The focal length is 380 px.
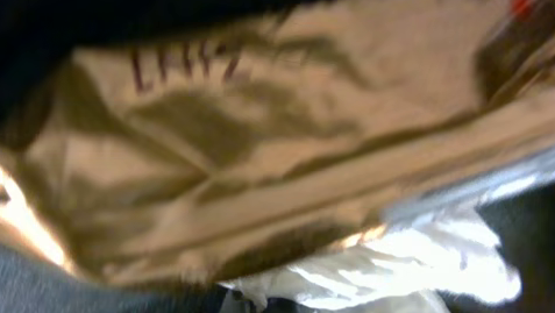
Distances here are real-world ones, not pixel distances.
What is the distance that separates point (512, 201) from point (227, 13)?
8.3cm

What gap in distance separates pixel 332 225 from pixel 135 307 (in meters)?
0.071

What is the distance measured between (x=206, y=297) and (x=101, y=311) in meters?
0.027

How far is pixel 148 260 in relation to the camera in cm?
4.6

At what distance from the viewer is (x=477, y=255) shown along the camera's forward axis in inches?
3.89

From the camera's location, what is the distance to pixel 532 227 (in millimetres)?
101

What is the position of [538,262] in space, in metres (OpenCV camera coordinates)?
(0.072, 0.029, 0.107)

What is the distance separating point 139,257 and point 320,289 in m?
0.058

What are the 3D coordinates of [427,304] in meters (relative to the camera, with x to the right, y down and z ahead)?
(0.042, 0.041, 0.106)

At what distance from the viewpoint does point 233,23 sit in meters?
0.060

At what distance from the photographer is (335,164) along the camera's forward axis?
0.052 m

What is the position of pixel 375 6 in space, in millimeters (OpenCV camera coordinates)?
(16, -25, 63)

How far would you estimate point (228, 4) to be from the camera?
0.216 feet

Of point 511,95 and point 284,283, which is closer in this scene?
point 511,95

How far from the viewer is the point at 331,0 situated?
0.208 feet

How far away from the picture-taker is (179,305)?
9.8 cm

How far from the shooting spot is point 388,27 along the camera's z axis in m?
0.062

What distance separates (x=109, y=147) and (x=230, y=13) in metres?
0.034

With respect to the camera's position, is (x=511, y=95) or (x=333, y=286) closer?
(x=511, y=95)

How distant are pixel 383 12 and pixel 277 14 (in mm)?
18

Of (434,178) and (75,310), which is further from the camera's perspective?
(75,310)
